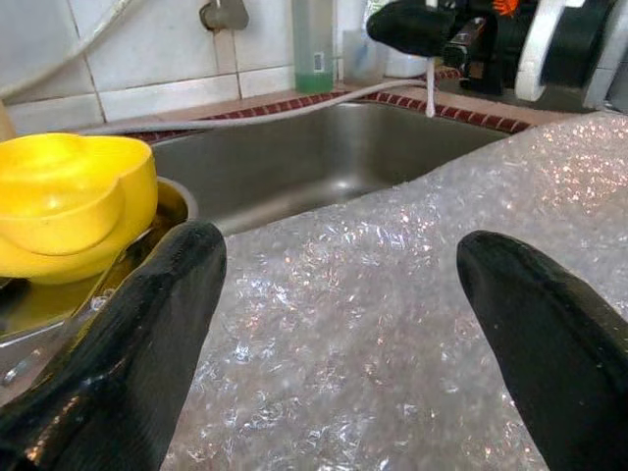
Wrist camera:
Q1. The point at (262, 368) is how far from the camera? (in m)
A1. 0.124

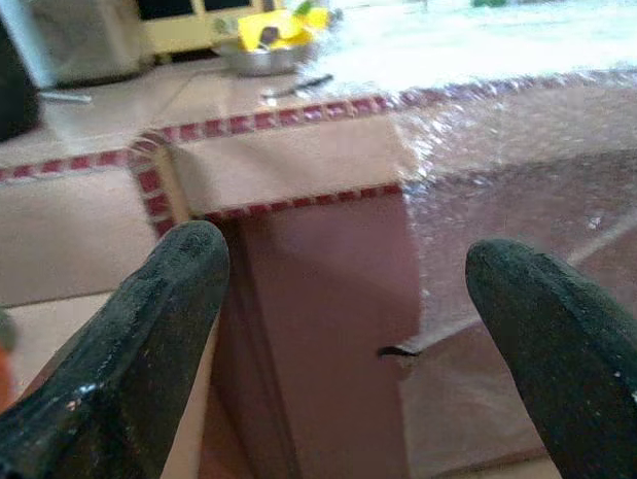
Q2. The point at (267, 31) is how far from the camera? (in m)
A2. 0.449

